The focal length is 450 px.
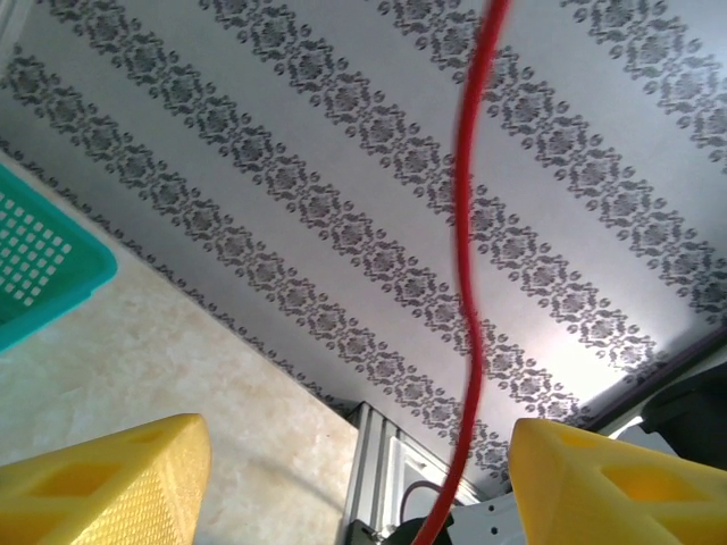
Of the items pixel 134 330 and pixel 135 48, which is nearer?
pixel 134 330

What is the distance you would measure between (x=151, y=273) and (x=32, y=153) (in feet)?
0.88

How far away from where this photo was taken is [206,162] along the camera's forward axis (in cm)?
62.5

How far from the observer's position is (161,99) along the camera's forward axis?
0.60 m

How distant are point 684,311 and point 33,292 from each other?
787mm

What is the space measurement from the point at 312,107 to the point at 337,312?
0.29 meters

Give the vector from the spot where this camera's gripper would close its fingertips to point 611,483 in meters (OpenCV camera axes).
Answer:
(0.038, -0.003, -0.028)

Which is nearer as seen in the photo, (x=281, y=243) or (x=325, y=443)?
(x=325, y=443)

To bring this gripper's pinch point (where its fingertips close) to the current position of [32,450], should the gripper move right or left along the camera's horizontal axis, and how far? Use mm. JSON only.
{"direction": "left", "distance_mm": 264}

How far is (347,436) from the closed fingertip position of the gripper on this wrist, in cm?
58.1

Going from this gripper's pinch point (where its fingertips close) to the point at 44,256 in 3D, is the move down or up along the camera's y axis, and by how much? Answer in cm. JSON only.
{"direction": "up", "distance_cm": 5.3}

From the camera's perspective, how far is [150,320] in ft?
1.79

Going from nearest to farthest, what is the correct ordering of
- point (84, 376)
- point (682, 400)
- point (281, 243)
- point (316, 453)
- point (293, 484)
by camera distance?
point (682, 400), point (84, 376), point (293, 484), point (316, 453), point (281, 243)

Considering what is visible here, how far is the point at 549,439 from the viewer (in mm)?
79

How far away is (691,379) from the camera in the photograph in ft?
1.20

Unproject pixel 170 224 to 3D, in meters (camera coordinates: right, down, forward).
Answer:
(-0.276, -0.078, 0.664)

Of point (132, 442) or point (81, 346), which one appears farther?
point (81, 346)

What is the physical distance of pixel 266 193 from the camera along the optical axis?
2.063 ft

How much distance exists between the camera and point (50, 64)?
0.60 metres

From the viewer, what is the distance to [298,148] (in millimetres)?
600

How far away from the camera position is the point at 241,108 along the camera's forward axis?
1.939 feet

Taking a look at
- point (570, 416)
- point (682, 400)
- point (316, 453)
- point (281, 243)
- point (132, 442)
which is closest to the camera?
point (132, 442)

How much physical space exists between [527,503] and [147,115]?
66.9 cm

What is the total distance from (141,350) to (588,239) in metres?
0.58

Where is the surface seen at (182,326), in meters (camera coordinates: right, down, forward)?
(-0.224, 0.065, 0.576)

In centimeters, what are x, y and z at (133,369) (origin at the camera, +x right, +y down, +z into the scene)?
(-24.0, 10.1, 47.9)

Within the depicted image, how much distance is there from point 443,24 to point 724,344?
56.3cm
